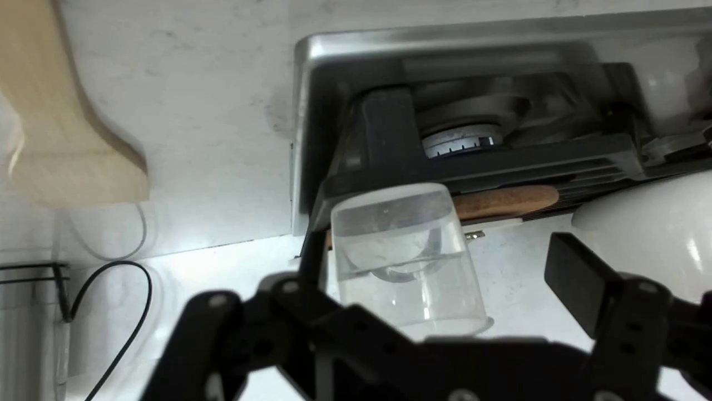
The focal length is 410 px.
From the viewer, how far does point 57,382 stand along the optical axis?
510 mm

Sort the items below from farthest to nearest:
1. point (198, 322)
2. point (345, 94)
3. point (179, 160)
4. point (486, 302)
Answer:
point (486, 302), point (179, 160), point (345, 94), point (198, 322)

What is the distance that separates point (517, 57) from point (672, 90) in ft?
0.47

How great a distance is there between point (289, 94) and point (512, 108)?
7.08 inches

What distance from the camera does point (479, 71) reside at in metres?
0.18

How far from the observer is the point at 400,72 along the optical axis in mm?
163

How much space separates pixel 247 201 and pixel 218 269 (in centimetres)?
31.9

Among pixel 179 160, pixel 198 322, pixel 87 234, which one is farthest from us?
pixel 87 234

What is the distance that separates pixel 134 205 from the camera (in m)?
0.32

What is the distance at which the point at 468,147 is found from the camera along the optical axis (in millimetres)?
294

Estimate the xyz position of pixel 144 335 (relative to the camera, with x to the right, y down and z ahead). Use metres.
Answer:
(-0.325, 0.203, 0.619)

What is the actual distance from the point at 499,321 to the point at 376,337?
2.291 feet

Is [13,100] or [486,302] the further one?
[486,302]

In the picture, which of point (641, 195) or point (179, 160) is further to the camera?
point (641, 195)

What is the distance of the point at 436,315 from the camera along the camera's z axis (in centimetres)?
17.3

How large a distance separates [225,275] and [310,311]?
59.2 cm

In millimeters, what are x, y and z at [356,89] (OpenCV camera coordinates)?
(-1, -47, 171)

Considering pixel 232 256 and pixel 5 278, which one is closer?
pixel 5 278

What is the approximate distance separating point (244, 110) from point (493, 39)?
0.11 m

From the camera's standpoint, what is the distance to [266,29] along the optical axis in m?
0.13

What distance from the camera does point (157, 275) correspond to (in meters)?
0.64

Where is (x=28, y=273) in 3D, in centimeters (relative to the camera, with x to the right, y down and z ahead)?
(-39.7, 8.6, 49.1)

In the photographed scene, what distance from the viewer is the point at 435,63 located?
0.16m
